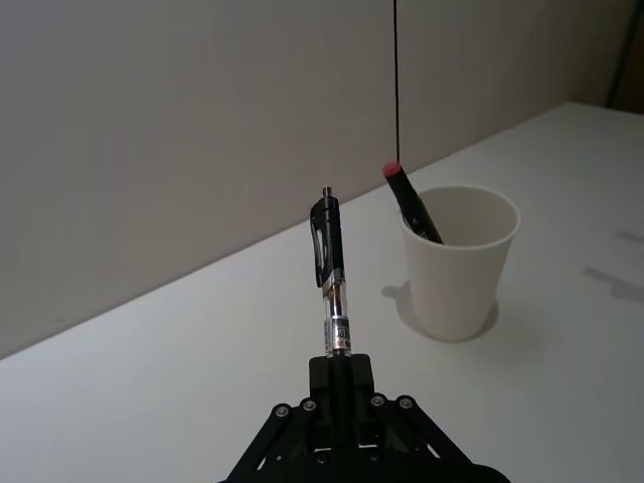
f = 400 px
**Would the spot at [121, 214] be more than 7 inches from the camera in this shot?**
Yep

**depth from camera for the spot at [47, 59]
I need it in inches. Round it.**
12 inches

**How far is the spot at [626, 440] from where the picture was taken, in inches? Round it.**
10 inches

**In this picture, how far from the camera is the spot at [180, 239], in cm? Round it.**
45 centimetres

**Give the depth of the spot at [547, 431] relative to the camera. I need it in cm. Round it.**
27 centimetres

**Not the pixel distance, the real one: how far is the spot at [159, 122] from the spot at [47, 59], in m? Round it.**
0.10 metres

